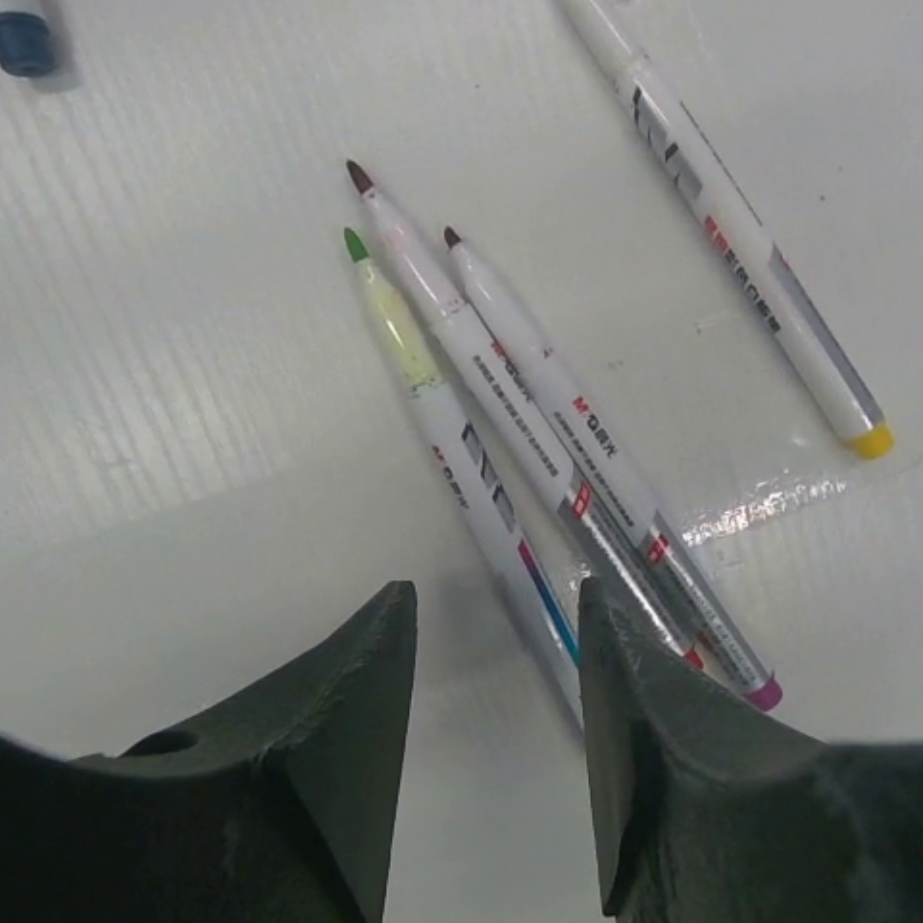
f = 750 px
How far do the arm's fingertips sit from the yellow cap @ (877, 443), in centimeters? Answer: roughly 9.3 cm
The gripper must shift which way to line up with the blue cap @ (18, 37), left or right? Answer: Left, I think.
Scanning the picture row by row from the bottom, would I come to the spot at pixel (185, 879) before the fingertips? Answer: Yes.
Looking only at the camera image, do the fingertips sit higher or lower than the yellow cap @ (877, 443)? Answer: In the camera image, the fingertips appear lower than the yellow cap @ (877, 443).
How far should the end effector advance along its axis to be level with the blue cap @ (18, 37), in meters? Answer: 0.066 m ahead.
